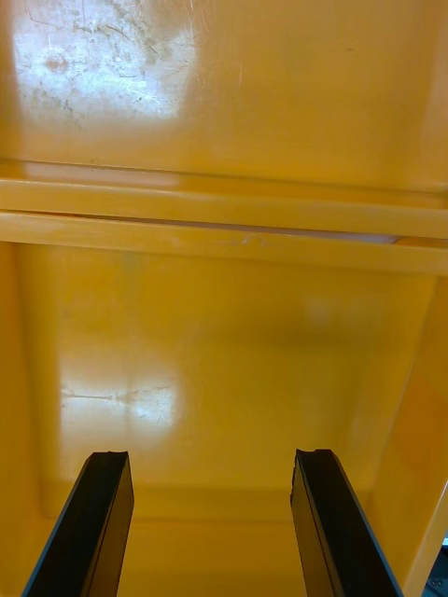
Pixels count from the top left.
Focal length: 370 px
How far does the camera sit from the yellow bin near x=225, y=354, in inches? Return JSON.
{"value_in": 11}
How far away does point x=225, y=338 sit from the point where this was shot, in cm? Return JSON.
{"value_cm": 28}
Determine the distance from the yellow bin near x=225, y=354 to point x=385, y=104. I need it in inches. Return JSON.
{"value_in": 8}
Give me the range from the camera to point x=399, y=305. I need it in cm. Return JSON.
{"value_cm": 27}
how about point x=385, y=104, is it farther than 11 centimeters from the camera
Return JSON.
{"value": true}
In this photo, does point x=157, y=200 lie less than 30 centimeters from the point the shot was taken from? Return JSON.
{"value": true}
